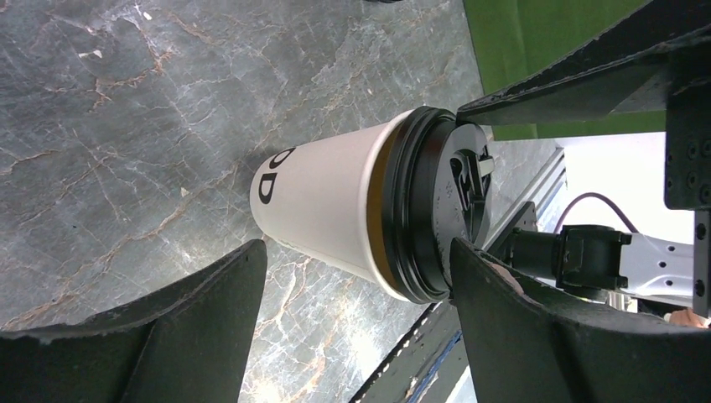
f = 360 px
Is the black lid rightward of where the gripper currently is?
yes
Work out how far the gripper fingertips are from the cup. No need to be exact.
0.02m
